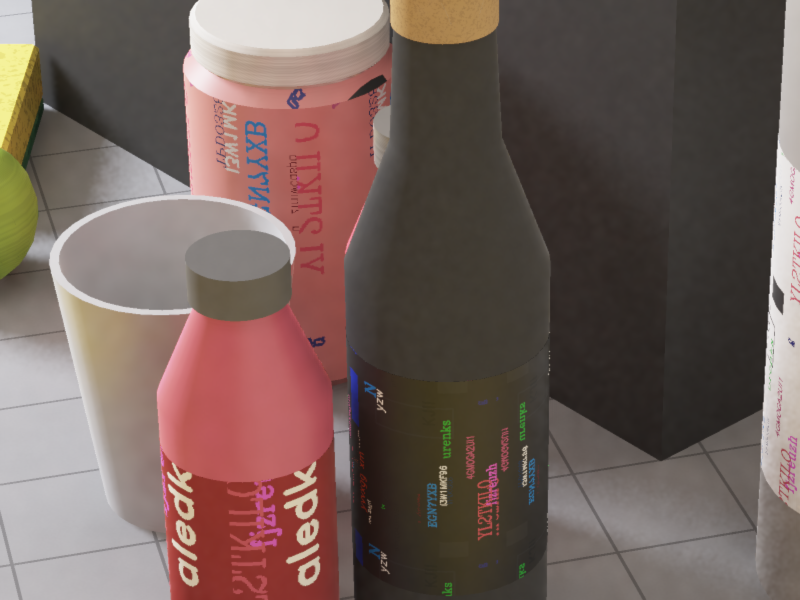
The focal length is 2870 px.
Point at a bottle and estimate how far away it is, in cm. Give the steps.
Pixel: (247, 434)
Edges: (159, 420), (332, 413)
Apparent size = √((332 − 159)² + (420 − 413)²) = 173 px
Physical size ≈ 5.0 cm
Distance = focal length × physical size / apparent size = 2870 × 5.0 / 173 = 82.9 cm
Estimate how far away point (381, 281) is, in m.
0.81
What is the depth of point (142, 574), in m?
0.94
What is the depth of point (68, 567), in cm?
94.3
